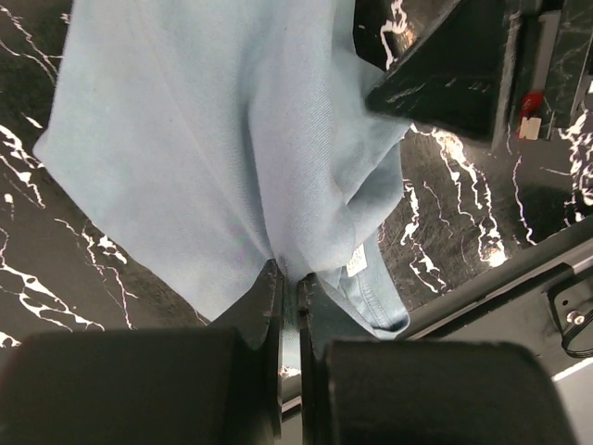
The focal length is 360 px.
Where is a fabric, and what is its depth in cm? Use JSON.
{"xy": [269, 169], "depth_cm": 15.5}
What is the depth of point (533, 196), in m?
0.317
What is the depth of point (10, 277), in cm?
27.6
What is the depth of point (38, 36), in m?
0.230
